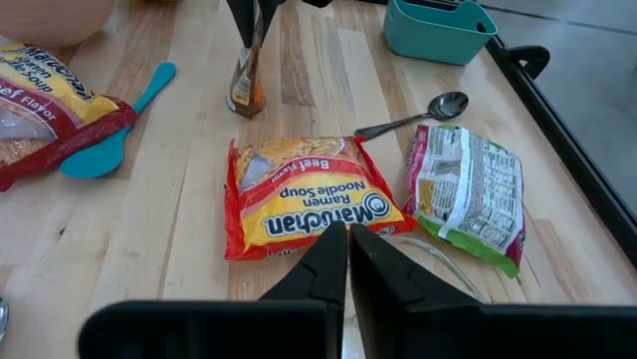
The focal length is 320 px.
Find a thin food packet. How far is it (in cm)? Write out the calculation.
Position in the image: (306, 183)
Endpoints: (225, 202), (387, 189)
Span in pixels = sqrt((387 - 225)**2 + (202 - 189)**2) = 163 px
Real span ~ 13.5 cm
Distance from the camera = focal length * real span / span in pixels = 320 * 13.5 / 163 = 26.5 cm
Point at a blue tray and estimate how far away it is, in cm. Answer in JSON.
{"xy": [432, 34], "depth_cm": 44.7}
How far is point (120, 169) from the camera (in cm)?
27.6
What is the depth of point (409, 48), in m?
0.467
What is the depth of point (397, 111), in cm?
40.2
